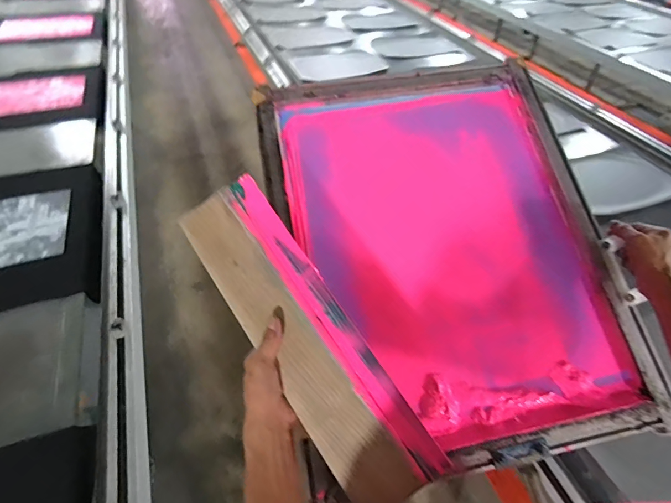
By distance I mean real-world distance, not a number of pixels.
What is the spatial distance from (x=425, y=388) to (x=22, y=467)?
677 millimetres

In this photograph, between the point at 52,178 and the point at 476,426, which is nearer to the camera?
the point at 476,426

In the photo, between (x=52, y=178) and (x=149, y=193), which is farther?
(x=149, y=193)

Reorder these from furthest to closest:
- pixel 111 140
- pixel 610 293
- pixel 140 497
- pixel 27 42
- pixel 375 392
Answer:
pixel 27 42, pixel 111 140, pixel 140 497, pixel 610 293, pixel 375 392

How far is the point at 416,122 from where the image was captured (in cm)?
76.4

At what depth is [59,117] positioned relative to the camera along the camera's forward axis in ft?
5.186

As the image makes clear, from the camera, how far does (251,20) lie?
2428mm

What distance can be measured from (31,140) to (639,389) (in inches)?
74.02

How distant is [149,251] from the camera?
2072 mm

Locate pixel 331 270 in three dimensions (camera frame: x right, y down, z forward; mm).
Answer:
(-6, 32, 659)

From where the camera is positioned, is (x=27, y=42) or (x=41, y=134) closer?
(x=41, y=134)

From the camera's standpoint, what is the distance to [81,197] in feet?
4.022

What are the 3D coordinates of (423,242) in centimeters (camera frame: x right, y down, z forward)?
(15.3, -1.6, 68.2)

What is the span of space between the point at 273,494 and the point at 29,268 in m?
1.008

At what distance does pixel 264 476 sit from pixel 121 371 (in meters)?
0.533

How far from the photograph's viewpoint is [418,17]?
2402 mm

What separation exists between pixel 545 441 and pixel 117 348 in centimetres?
81.8

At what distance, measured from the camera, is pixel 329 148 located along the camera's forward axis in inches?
29.14

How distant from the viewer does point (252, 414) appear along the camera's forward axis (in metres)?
0.460

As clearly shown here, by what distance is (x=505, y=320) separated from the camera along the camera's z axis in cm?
63.2

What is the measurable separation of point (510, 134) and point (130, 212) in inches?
41.69

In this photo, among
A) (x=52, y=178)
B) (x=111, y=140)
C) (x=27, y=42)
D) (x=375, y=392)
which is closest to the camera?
(x=375, y=392)

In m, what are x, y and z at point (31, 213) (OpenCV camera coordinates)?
(-0.875, -0.109, 1.185)
